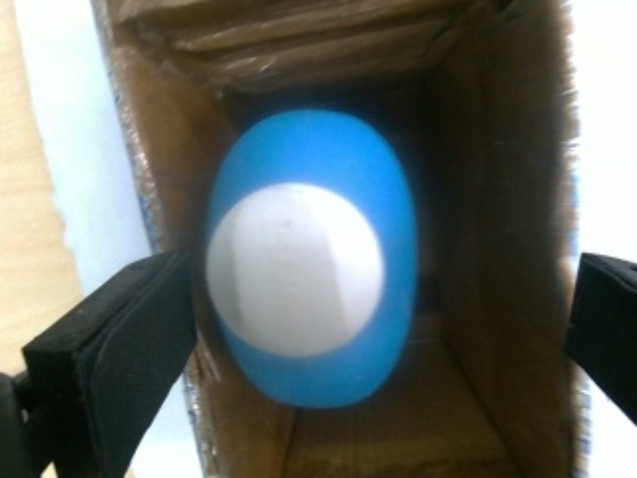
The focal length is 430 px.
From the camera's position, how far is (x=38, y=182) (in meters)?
0.28

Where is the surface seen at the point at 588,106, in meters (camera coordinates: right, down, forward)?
(0.165, -0.081, 0.254)

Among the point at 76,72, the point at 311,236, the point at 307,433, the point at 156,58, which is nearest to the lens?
the point at 311,236

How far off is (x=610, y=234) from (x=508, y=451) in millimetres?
180

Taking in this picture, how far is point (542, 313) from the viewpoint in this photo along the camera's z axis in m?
0.12

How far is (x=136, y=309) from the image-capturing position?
0.07 m

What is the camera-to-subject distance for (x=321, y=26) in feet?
0.44

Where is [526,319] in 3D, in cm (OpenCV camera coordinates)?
(6.2, 2.4, 12.6)

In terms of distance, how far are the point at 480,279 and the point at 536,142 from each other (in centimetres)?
7.0

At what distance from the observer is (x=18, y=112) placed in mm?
275

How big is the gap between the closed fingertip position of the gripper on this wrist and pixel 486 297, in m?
0.07

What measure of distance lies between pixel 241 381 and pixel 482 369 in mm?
101

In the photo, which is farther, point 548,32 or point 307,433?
point 307,433

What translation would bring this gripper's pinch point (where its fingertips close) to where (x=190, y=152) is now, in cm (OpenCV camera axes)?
(-5.2, -3.2, 1.4)

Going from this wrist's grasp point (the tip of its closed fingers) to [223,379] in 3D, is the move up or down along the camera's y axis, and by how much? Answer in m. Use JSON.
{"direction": "down", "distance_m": 0.033}

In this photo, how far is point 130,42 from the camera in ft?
0.34

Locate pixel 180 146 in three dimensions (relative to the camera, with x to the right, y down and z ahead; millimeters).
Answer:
(-38, -26, 121)

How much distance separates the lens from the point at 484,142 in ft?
0.47

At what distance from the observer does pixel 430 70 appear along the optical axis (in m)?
0.20

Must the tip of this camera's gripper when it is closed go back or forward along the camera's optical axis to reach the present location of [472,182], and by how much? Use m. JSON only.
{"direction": "forward", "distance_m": 0.050}

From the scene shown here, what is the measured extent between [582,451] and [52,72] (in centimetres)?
31.6

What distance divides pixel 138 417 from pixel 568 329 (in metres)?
0.09

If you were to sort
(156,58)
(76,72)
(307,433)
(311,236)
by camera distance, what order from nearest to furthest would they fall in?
(311,236)
(156,58)
(307,433)
(76,72)

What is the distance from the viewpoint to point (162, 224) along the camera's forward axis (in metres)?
0.10

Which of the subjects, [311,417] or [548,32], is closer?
[548,32]

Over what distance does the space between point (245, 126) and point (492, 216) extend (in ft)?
0.36

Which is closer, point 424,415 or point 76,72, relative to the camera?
point 424,415
